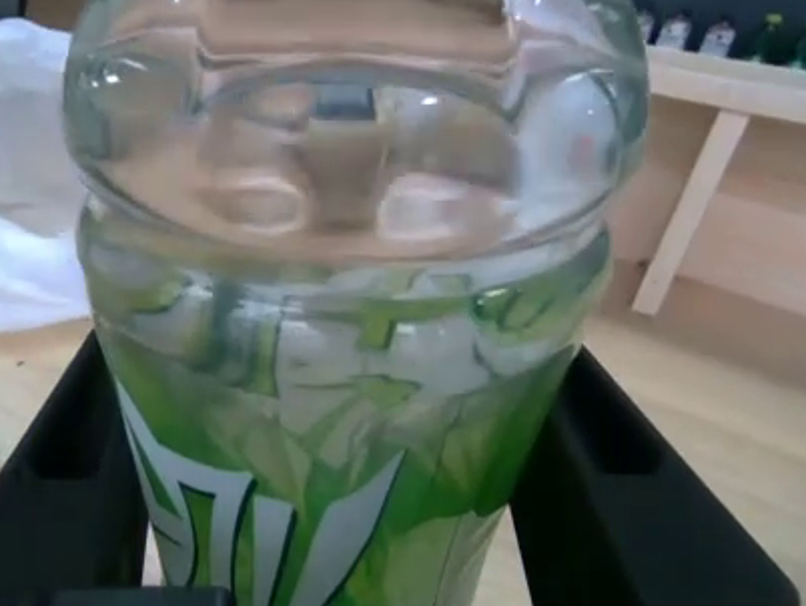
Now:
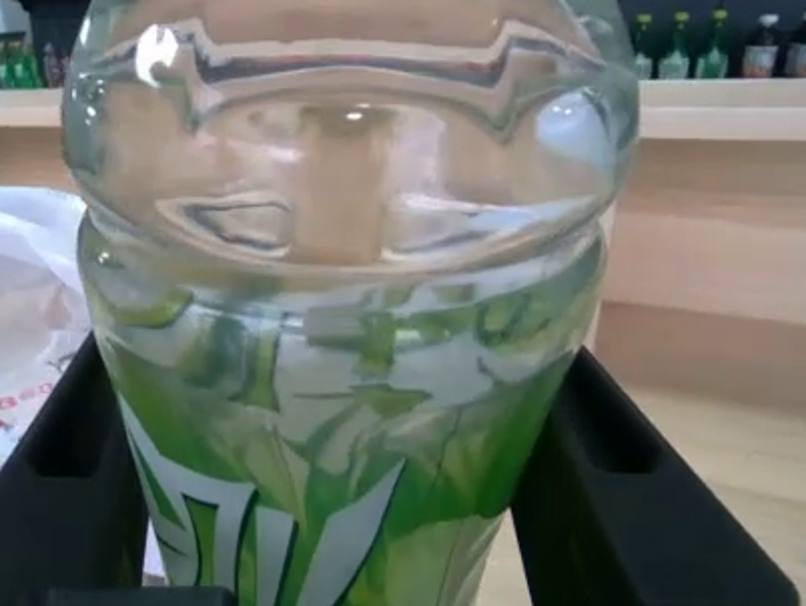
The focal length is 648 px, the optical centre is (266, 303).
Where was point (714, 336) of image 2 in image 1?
[768, 322]
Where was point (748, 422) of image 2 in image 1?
[782, 396]
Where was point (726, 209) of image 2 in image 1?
out of view
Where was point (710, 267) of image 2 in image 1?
[783, 259]
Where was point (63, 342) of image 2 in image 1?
hidden
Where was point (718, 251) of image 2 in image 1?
[795, 245]
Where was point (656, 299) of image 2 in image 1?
[721, 280]
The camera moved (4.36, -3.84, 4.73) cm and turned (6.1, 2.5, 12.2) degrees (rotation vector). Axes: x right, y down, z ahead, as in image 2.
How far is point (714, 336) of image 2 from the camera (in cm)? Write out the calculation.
Match in image 1: (768, 322)
Lens distortion: too large to triangulate
Depth ~ 47.8 cm
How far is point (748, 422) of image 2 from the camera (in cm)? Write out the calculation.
Match in image 1: (782, 396)
Lens distortion: too large to triangulate
Depth ~ 39.7 cm
